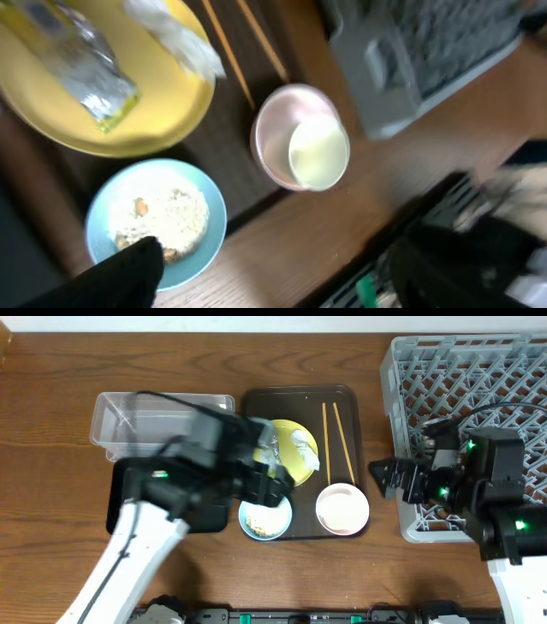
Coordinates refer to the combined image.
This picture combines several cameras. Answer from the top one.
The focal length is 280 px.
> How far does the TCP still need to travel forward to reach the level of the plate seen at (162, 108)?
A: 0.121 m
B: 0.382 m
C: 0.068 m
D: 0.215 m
D
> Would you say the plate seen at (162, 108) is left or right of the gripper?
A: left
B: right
A
